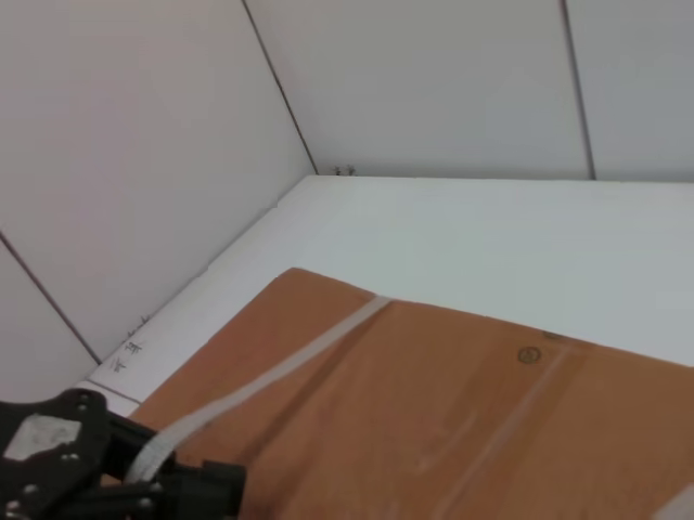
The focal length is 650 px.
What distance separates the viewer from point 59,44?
711mm

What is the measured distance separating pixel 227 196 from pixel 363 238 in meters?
0.226

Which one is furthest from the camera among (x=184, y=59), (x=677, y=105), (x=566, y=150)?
(x=184, y=59)

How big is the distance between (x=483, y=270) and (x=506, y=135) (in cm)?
17.8

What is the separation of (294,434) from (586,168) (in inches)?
15.85

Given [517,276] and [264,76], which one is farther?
[264,76]

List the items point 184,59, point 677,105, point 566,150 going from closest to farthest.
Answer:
point 677,105, point 566,150, point 184,59

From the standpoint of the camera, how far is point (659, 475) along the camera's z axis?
0.397 meters

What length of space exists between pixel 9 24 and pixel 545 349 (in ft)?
2.005

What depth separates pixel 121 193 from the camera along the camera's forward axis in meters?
0.790

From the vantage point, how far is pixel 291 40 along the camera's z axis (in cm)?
84.1

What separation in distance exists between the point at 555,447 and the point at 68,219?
1.907ft

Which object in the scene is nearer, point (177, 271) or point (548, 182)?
point (548, 182)

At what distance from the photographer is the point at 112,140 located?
0.770 metres

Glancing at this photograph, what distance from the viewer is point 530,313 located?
0.559 meters

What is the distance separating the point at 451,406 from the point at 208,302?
38.5cm

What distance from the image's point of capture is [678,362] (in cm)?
46.1

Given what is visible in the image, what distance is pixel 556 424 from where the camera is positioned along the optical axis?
0.455m

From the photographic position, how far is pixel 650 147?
627mm

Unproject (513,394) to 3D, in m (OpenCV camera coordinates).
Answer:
(0.118, 0.099, 0.490)

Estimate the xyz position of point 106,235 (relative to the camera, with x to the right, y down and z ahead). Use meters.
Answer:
(-0.294, -0.031, 0.786)

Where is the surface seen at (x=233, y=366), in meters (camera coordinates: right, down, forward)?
(-0.119, 0.104, 0.647)
